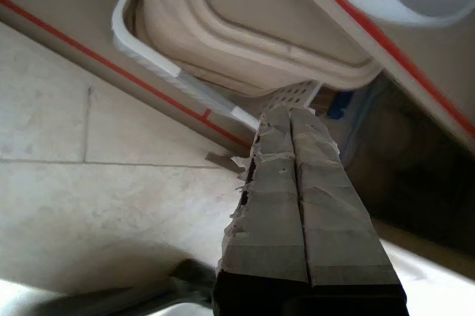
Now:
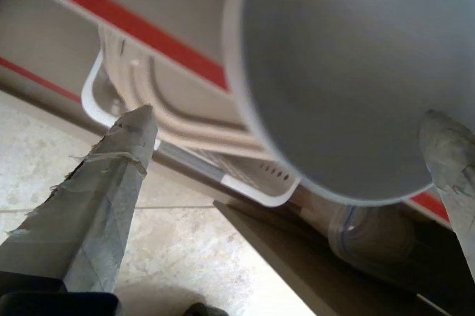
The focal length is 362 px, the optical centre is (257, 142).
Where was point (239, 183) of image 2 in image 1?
[247, 116]
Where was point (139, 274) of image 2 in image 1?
[130, 230]
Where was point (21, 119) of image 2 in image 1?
[18, 67]
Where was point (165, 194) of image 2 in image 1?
[158, 152]
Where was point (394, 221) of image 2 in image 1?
[377, 163]
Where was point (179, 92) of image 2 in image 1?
out of view
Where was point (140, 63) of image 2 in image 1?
out of view
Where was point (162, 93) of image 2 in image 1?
out of view
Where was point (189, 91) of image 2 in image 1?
out of view
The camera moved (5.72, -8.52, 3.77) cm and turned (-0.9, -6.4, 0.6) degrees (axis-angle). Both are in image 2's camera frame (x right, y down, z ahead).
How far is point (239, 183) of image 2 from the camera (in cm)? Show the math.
Same point in image 1: (247, 116)
Lens distortion: small
Without the rotation = (247, 116) rotated by (0.9, 6.4, -0.6) degrees = (287, 110)
Parallax in y = 110 - 183 = -73 px
Pixels from centre = 110 - 142 = -32 px
Depth = (focal length * move down - pixels from centre * move ahead) / parallax = (362 * (-8.52) - (-32) * 3.77) / (-73) = (-3084.24 - (-120.64)) / (-73) = -2963.6 / (-73) = 40.6 cm
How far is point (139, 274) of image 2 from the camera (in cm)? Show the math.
Same point in image 1: (130, 230)
Lens distortion: small
Without the rotation = (130, 230) rotated by (0.9, 6.4, -0.6) degrees = (175, 222)
Parallax in y = 222 - 274 = -52 px
Pixels from centre = 222 - 142 = 80 px
Depth = (focal length * move down - pixels from centre * move ahead) / parallax = (362 * (-8.52) - 80 * 3.77) / (-52) = (-3084.24 - 301.6) / (-52) = -3385.84 / (-52) = 65.1 cm
